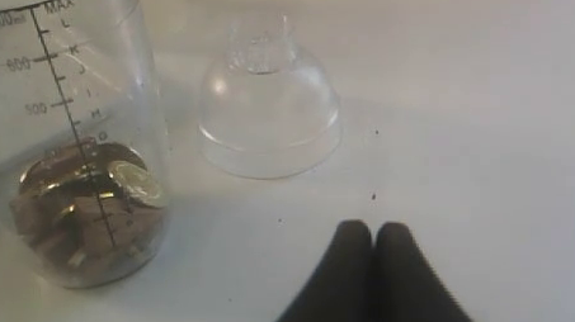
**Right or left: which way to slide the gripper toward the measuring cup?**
left

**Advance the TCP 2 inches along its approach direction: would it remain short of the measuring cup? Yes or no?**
yes

